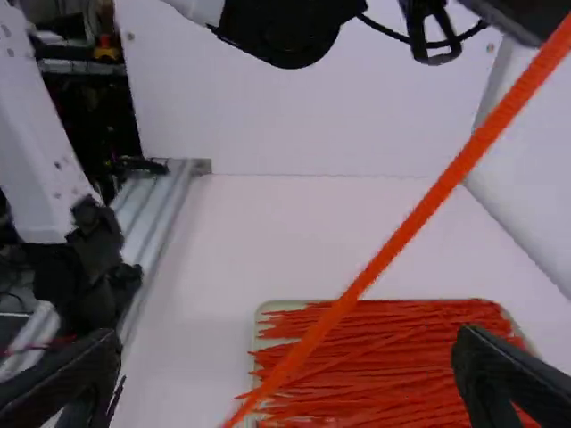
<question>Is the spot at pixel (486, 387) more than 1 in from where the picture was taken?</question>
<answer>Yes</answer>
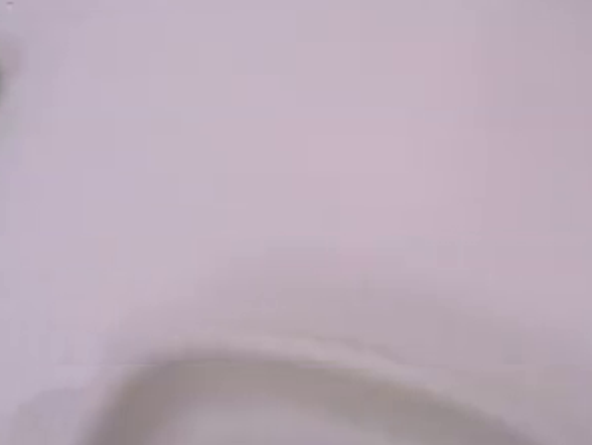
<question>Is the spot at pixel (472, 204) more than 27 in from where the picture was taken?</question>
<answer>No</answer>
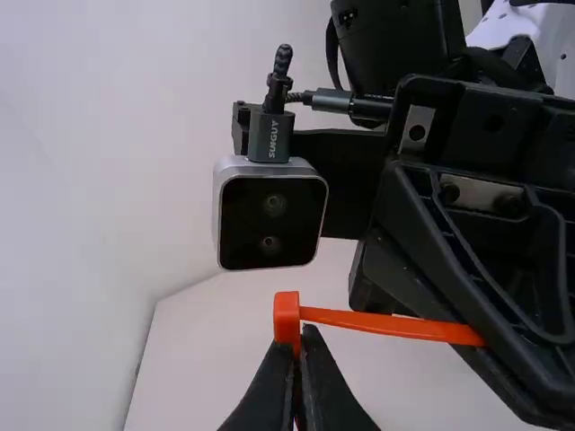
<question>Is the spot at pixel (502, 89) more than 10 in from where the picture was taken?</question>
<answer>No</answer>
